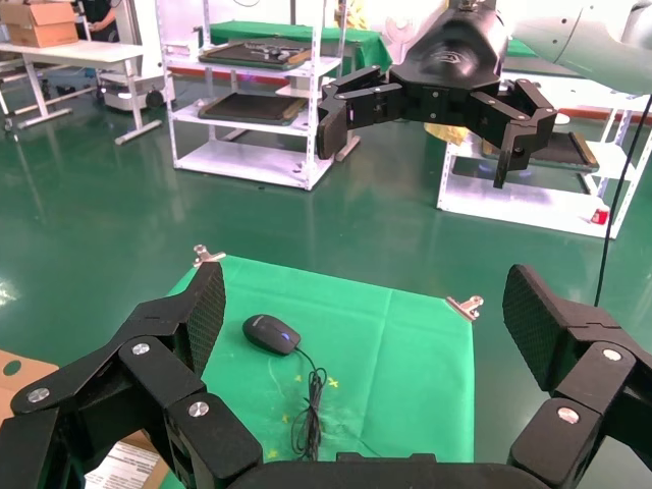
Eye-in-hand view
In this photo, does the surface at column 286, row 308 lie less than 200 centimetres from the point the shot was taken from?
yes
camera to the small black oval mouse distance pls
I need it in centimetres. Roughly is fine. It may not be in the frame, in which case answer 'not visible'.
74 centimetres
